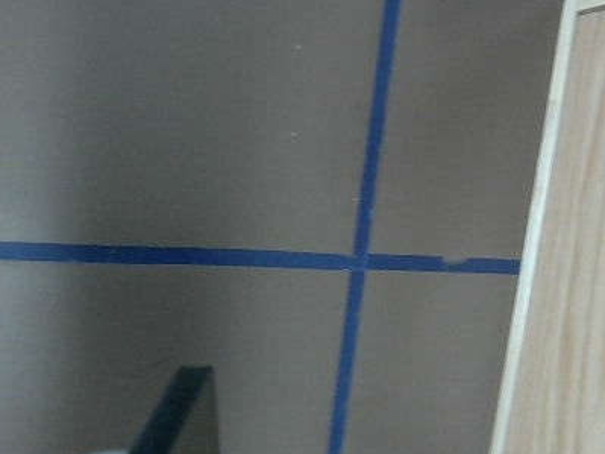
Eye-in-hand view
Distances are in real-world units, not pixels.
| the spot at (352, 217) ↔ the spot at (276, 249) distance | 4.9 centimeters |
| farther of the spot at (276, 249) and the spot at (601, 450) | the spot at (276, 249) |
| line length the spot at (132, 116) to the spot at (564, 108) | 24.8 centimeters |
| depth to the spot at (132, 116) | 39.2 centimeters |
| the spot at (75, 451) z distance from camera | 42.0 centimeters |
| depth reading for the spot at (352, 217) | 42.2 centimeters |
